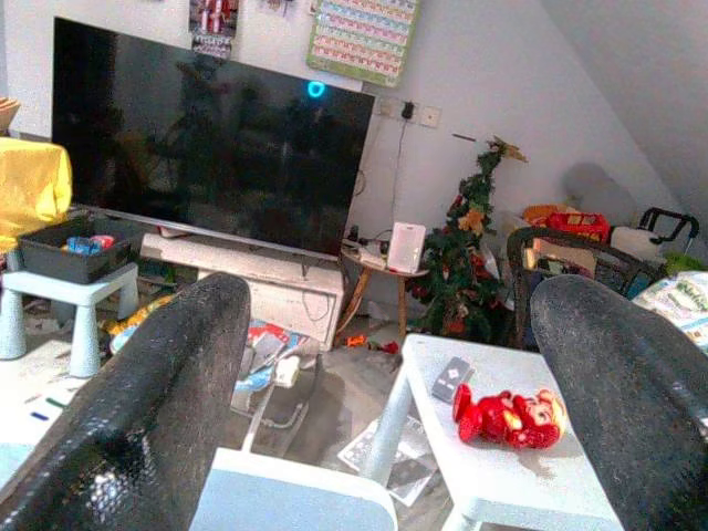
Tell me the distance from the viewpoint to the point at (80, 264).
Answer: ~51.1 inches
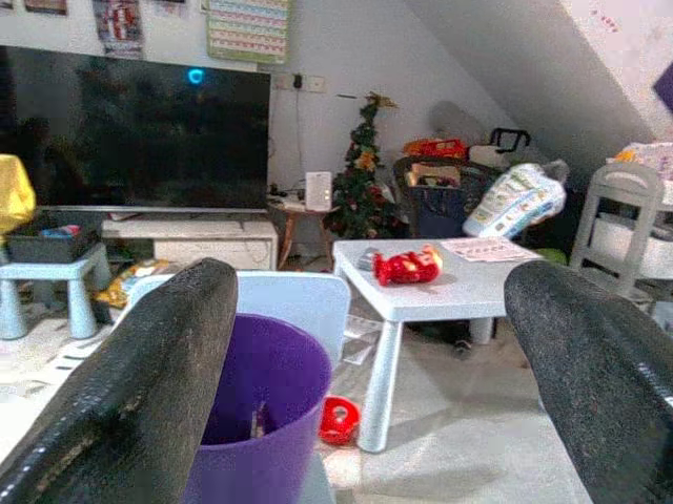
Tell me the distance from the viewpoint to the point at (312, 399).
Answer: ~24.0 inches
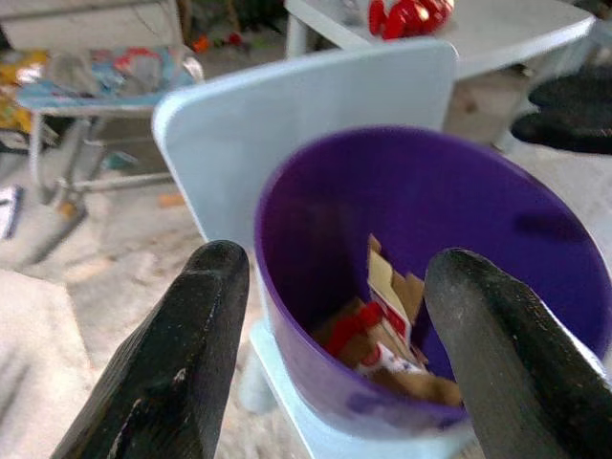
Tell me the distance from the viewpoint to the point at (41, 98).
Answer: ~33.1 inches
